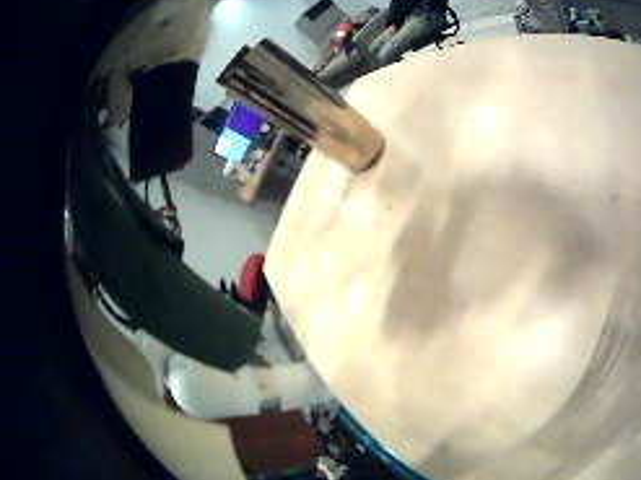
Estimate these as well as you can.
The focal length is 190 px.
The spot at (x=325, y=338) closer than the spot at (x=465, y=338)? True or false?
false

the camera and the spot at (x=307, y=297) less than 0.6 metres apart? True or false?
true

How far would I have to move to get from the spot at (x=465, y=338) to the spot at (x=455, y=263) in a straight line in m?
0.073

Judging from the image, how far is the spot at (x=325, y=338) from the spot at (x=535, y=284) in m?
0.293

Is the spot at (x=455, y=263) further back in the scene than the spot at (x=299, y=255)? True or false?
false

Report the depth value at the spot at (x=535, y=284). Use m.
0.088

